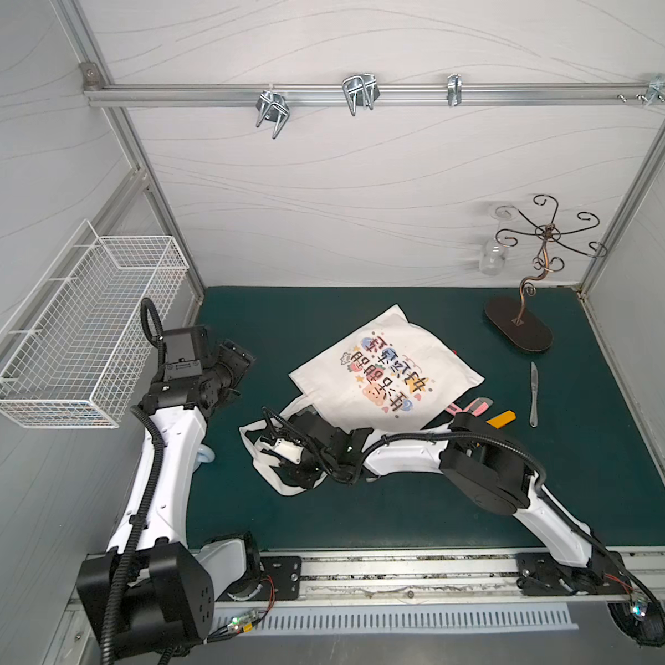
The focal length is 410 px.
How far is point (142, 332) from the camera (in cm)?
66.9
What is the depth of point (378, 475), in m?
0.675
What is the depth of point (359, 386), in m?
1.002
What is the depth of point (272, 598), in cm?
71.7
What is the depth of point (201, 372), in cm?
60.1
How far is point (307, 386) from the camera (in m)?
0.999
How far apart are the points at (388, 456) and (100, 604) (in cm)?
37.9
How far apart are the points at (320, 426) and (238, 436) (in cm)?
29.8
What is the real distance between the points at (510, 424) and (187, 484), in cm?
71.4
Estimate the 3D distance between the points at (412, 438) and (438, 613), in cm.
35.4
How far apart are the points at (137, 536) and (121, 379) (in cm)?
29.0
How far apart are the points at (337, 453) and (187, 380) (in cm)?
29.1
